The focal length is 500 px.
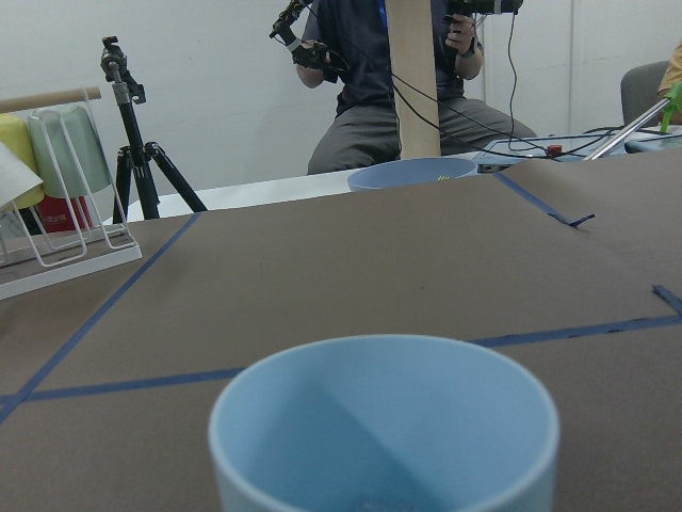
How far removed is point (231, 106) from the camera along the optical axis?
2.371 m

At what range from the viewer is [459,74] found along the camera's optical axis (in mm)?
1576

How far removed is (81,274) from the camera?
49.9 centimetres

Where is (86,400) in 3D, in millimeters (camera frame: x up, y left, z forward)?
(-83, 150, 291)

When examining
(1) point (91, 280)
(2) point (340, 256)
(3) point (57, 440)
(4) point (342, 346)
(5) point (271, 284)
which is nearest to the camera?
(4) point (342, 346)

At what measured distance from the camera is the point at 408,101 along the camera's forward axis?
3.887 feet

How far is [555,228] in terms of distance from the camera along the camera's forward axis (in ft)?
1.448

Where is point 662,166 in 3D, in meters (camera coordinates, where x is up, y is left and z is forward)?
(0.107, -0.374, 0.575)

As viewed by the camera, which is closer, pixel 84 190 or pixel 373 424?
pixel 373 424

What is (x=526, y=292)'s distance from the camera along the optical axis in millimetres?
339

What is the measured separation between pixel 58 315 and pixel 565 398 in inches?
15.32

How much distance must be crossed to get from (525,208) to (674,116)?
1.027 m

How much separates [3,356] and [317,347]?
30.4 centimetres

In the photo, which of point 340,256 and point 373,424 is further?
point 340,256

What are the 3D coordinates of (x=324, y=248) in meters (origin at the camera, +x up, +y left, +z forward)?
(0.010, 0.016, 0.478)

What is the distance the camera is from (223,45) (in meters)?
2.276

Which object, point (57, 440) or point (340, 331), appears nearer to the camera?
point (57, 440)

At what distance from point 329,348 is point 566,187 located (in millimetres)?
467

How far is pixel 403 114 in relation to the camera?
1.197 m

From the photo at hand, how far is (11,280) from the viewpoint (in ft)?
1.619

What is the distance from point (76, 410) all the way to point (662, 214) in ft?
1.564

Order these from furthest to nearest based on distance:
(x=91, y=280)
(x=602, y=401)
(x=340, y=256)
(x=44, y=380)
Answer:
(x=91, y=280) → (x=340, y=256) → (x=44, y=380) → (x=602, y=401)

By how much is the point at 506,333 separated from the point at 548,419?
0.163 m
